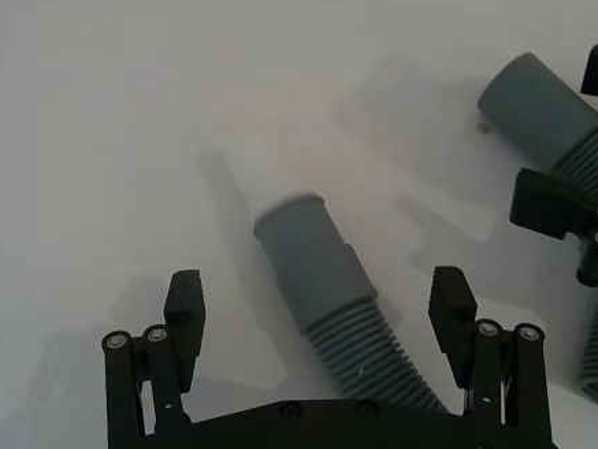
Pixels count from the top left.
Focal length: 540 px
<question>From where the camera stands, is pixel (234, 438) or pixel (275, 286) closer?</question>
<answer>pixel (234, 438)</answer>
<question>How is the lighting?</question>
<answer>Dim, with soft shadows</answer>
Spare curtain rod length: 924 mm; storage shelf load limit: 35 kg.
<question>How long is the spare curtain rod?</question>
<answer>924 mm</answer>
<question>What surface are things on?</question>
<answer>A plain, pale, smooth surface</answer>
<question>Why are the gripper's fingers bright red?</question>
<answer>They aren't red; they're black</answer>
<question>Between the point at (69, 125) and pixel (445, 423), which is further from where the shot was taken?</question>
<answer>point at (69, 125)</answer>
